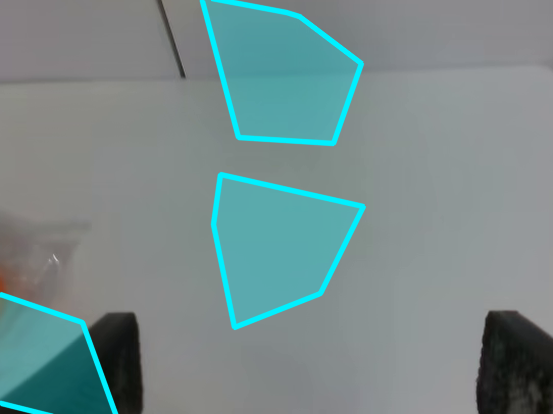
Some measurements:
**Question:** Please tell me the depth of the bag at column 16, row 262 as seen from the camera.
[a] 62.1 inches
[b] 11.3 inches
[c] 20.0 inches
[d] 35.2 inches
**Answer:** c

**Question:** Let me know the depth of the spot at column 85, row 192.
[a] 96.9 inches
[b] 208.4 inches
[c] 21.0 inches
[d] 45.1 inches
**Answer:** c

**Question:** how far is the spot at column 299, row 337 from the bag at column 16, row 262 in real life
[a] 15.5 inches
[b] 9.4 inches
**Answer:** b

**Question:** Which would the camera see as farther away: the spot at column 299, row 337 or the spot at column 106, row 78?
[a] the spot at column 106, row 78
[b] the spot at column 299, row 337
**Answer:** a

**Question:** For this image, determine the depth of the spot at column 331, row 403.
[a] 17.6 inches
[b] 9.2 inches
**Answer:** a

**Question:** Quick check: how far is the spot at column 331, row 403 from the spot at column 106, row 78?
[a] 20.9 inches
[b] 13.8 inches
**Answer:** b

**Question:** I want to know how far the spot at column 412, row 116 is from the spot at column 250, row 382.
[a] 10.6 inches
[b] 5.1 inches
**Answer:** a

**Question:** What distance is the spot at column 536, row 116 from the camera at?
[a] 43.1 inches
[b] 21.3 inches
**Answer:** b

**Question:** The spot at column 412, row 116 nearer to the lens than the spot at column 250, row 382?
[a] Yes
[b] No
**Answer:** b

